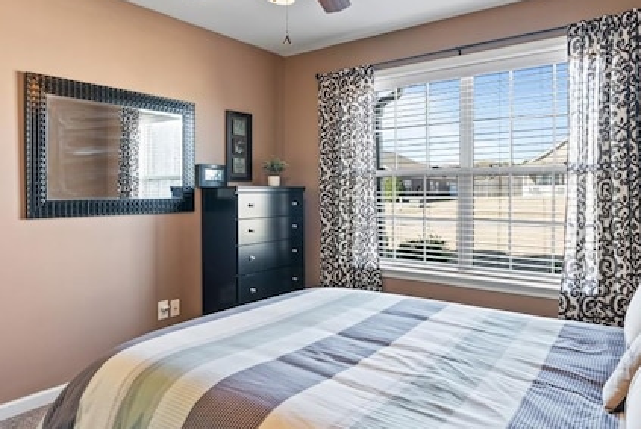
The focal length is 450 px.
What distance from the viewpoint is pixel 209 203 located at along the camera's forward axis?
11.2ft

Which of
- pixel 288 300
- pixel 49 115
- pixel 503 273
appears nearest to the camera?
pixel 288 300

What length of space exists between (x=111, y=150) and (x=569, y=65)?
117 inches

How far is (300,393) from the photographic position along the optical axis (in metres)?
1.25

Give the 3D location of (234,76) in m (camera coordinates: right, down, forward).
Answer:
(-0.73, -1.18, 3.78)

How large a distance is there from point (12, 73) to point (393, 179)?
8.71ft

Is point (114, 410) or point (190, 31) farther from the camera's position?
point (190, 31)

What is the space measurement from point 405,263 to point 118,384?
2.56 meters

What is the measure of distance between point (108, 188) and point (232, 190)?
32.2 inches

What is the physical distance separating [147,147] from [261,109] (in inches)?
47.7

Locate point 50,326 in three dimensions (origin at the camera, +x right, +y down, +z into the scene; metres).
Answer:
(-1.60, 0.66, 2.74)

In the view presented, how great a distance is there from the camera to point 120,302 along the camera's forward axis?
307 centimetres

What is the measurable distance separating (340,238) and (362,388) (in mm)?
2448

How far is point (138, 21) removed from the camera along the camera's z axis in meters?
3.07

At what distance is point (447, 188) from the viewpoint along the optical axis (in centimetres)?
342

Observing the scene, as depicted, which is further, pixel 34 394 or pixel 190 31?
pixel 190 31

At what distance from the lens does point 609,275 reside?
2604 mm

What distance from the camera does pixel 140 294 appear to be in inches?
125

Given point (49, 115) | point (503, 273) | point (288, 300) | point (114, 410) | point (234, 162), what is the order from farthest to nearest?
point (234, 162) > point (503, 273) > point (49, 115) > point (288, 300) > point (114, 410)

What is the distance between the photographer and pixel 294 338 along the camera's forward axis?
1.71 m

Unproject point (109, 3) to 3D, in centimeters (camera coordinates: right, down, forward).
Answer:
(-139, -139, 291)

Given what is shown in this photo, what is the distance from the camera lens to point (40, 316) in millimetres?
2693

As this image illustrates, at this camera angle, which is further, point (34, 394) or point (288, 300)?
point (34, 394)
